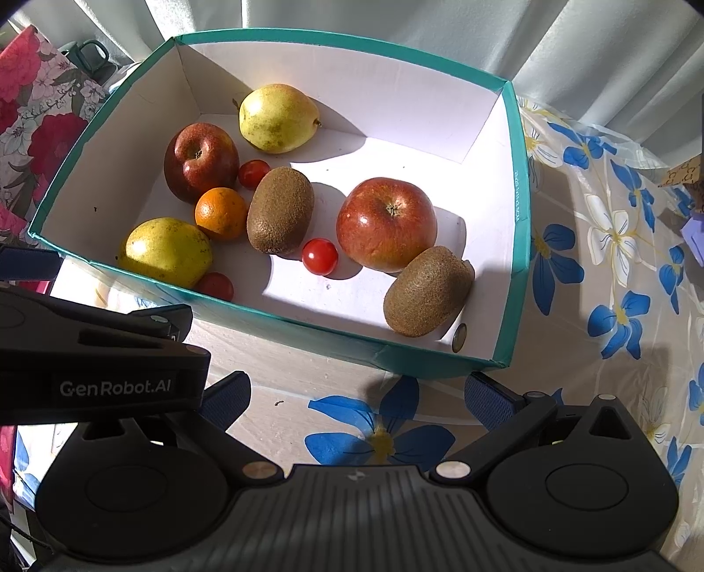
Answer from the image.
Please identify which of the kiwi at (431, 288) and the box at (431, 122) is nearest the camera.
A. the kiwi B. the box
A
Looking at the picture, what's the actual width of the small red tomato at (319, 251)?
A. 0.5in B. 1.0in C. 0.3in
B
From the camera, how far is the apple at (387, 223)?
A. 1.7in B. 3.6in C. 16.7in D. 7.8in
D
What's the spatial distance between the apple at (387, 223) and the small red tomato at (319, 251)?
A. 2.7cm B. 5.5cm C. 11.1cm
B
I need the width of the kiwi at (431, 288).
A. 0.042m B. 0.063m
A
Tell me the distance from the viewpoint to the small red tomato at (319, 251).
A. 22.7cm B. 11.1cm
A
